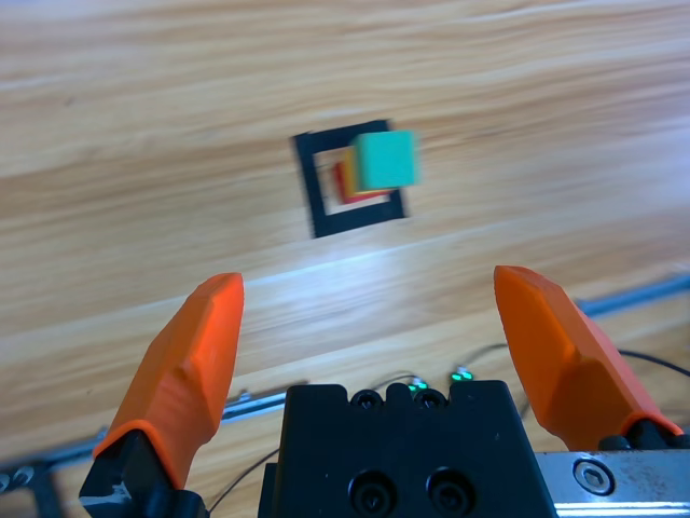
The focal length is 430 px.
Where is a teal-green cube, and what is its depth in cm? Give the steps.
Location: (386, 155)
Opposite edges: (356, 163), (417, 157)
Size in pixels = sqrt((417 - 356)^2 + (163 - 157)^2) = 61 px
Actual size ≈ 4.9 cm
Depth = focal length * actual size / size in pixels = 430 * 4.9 / 61 = 34.5 cm
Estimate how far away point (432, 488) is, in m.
0.064
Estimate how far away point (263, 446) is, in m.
0.433
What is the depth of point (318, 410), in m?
0.076
